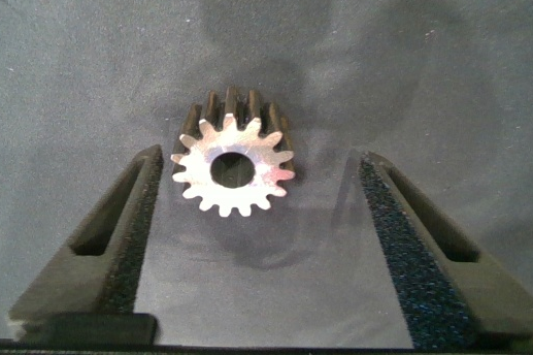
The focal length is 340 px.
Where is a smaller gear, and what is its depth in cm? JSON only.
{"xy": [225, 174], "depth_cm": 11.9}
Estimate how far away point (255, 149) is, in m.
0.106
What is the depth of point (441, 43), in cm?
11.1
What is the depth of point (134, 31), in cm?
11.1
